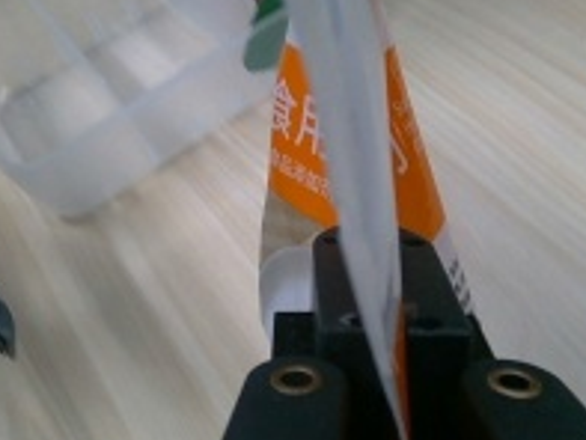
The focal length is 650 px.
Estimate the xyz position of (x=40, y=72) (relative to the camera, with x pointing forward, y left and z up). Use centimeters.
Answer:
(40.0, 15.6, 9.1)

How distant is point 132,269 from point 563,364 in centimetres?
19.0

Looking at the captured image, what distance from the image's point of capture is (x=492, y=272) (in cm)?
26.4

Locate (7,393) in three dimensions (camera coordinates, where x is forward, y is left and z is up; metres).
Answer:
(0.277, 0.122, -0.075)

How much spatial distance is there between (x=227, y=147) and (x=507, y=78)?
14.7 centimetres

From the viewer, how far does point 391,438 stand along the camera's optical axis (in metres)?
0.078

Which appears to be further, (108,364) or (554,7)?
(554,7)

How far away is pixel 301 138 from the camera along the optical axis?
0.469 ft

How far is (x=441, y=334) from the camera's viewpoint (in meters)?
0.075

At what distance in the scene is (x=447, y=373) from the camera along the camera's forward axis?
0.247ft

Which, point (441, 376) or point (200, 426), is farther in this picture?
point (200, 426)

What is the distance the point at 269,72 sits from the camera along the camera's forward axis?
336 millimetres

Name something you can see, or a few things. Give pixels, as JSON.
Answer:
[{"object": "orange-and-clear snack pouch", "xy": [343, 111]}]

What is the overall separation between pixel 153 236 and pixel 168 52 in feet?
0.447

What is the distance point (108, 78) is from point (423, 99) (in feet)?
0.619

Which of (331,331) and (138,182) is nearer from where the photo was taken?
(331,331)

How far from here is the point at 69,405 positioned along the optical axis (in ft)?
0.878

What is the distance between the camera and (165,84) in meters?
0.294
